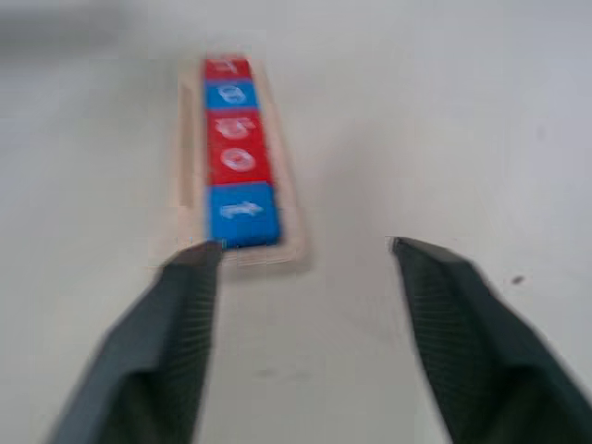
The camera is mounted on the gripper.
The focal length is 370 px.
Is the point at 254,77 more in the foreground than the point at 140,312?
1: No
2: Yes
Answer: 1
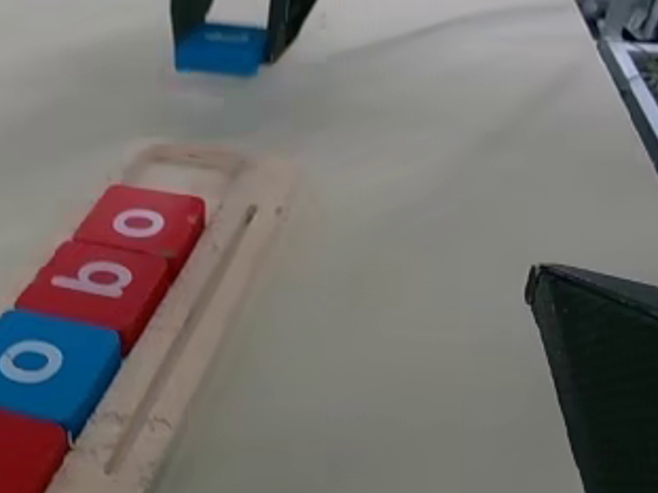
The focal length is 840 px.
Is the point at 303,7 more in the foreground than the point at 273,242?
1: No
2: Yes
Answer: 1
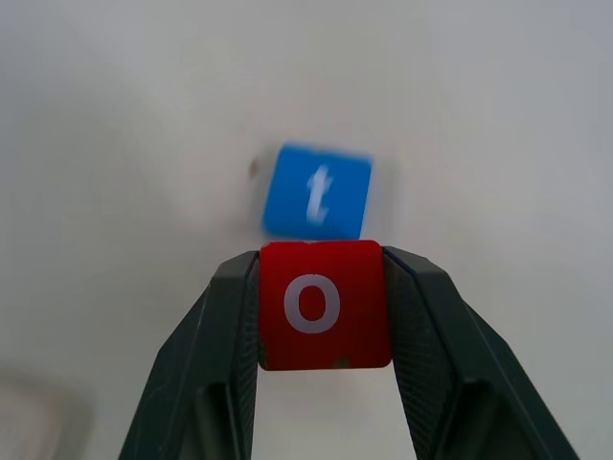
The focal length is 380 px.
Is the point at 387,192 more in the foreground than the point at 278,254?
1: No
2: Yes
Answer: 1
